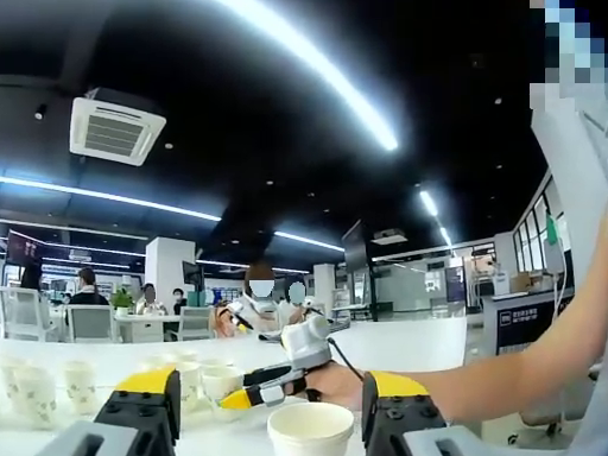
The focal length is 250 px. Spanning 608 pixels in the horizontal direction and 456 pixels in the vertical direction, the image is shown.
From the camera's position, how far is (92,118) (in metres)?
1.475

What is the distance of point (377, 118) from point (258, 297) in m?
1.943

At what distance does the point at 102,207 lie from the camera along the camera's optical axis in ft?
11.426

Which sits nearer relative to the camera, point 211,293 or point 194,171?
point 194,171

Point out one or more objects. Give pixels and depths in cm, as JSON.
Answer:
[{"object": "white paper cup", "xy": [310, 449], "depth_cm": 12.8}, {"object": "white table", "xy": [423, 344], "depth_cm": 76.7}]

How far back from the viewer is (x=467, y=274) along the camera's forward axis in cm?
520.9

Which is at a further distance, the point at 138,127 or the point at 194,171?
the point at 194,171

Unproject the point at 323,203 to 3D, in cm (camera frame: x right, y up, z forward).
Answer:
(34.1, 42.3, 433.7)

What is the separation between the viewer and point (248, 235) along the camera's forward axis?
5610 mm

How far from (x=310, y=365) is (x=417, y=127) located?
115.05 inches

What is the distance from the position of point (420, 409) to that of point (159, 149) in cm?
310.0

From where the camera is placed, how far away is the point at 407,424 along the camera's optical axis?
59 millimetres

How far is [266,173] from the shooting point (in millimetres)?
3323

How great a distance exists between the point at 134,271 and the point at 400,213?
676.9 cm

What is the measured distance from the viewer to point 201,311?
8.949 ft

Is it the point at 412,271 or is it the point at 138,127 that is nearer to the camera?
the point at 138,127

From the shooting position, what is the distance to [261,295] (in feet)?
5.418

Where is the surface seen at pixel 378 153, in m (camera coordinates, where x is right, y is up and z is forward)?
(0.961, 0.967, 3.042)
